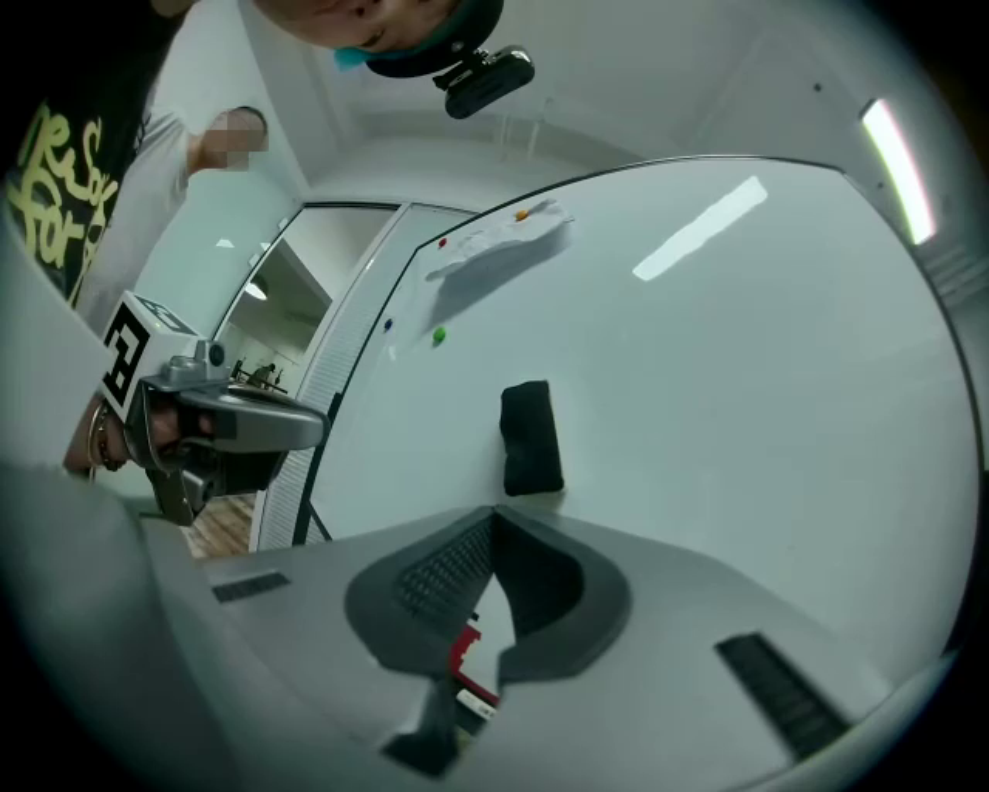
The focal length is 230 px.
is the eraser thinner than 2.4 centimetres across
No

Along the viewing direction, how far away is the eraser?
About 20.9 centimetres

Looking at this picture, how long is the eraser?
About 10.7 centimetres

